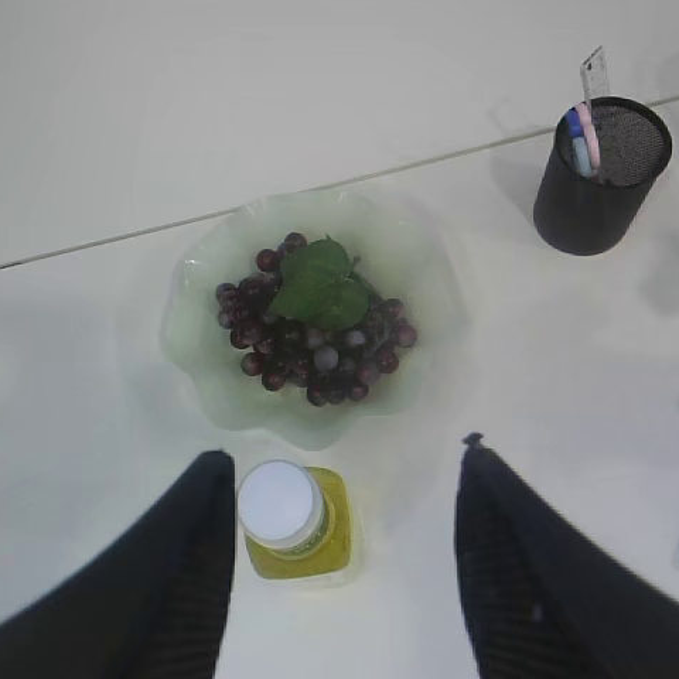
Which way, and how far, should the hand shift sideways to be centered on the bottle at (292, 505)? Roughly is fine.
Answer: 2 cm to the left
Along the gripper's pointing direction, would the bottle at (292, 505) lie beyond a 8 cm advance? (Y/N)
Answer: Y
